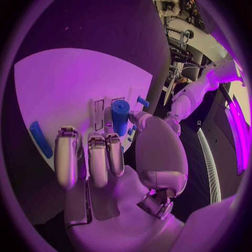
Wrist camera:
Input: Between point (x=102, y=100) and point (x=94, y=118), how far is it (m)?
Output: 0.03 meters
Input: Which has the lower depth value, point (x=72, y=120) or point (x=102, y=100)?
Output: point (x=72, y=120)
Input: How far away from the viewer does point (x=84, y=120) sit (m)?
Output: 0.12 meters
